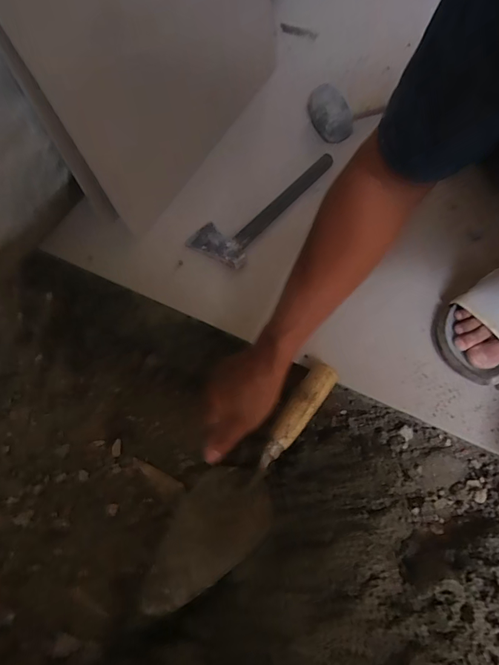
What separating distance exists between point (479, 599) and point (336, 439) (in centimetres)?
20.4

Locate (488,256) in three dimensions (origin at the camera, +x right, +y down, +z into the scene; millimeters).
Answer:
(360, -115, 584)

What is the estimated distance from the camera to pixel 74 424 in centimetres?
49.1

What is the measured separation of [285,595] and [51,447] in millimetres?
319

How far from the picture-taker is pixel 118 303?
55.1cm

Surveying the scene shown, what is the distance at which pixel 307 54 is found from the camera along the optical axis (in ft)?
2.63

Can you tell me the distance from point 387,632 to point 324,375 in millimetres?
258

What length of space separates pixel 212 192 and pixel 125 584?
57.0 cm

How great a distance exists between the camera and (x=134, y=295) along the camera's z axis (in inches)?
21.50

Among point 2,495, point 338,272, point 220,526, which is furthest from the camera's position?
point 2,495

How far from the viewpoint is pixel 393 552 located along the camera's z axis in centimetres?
40.1

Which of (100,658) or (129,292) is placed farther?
(129,292)

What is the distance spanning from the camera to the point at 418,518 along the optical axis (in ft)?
1.47

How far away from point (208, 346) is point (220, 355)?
0.065 ft

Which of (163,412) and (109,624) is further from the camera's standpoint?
(163,412)

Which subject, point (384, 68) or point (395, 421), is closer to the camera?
point (395, 421)

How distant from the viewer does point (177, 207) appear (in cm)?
64.1

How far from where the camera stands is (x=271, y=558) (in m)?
0.40

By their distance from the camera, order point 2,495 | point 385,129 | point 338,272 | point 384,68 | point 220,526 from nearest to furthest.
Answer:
point 385,129 < point 338,272 < point 220,526 < point 2,495 < point 384,68

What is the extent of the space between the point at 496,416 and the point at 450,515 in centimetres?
13.1

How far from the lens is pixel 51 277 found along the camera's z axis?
56.0cm

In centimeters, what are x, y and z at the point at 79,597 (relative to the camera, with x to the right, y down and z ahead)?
(-18.2, 28.3, 41.3)

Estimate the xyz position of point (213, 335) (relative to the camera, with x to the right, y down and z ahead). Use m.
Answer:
(-0.049, 0.004, 0.524)
